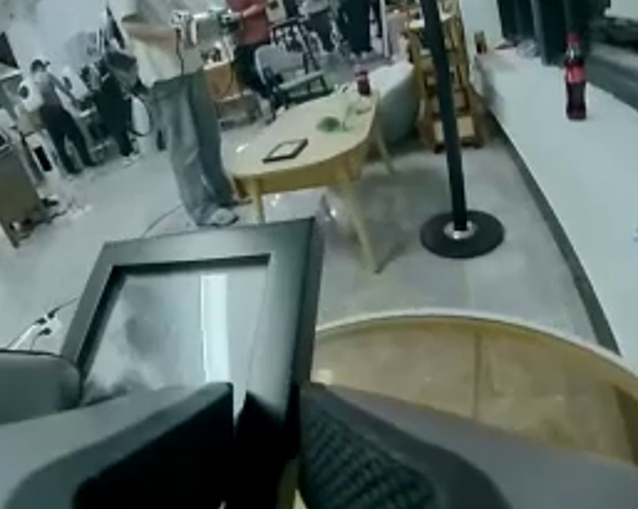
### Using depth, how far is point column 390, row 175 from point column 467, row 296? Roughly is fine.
Just about 1.0 m.

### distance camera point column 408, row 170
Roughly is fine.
It's 1.9 m away.

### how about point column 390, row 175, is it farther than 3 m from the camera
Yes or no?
No

